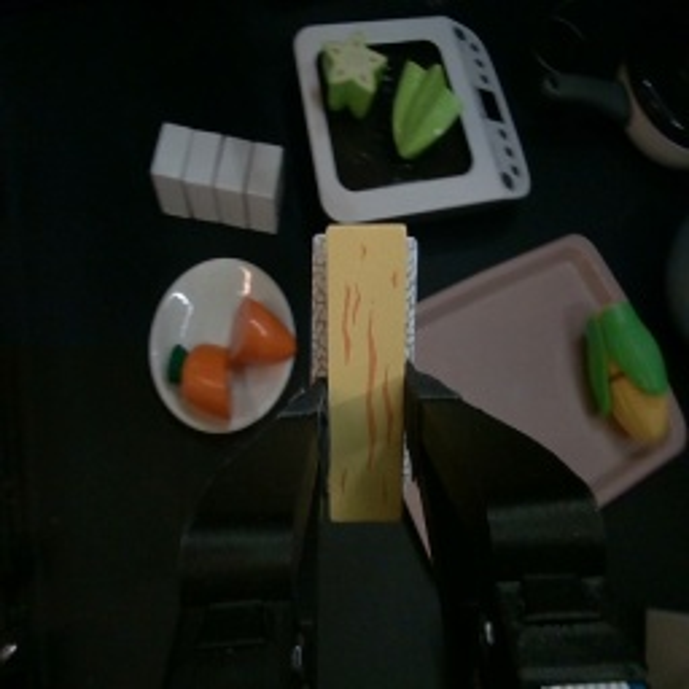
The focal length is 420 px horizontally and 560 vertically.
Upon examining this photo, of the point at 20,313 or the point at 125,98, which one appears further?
the point at 125,98

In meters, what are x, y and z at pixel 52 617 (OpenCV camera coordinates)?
(-0.159, 0.112, 0.227)

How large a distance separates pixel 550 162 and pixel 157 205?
337 millimetres

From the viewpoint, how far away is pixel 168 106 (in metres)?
0.351

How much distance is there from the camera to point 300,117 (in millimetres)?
360

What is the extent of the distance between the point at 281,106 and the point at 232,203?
0.105m

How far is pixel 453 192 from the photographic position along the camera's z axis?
31.8cm

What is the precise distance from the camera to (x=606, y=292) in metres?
0.329

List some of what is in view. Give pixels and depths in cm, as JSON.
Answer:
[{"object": "pink cutting board", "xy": [553, 337], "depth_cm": 31.9}, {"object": "white plate", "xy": [197, 308], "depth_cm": 28.5}]

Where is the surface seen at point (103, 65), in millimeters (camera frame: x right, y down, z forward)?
(-208, -177, 357)

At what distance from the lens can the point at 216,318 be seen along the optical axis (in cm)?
28.7

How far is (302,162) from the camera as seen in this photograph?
0.345 metres

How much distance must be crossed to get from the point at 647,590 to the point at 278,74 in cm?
40.6

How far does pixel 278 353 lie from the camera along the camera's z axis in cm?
26.7

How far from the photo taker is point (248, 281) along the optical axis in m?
0.290

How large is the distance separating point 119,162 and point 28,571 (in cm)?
22.1

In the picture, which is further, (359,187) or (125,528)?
(359,187)
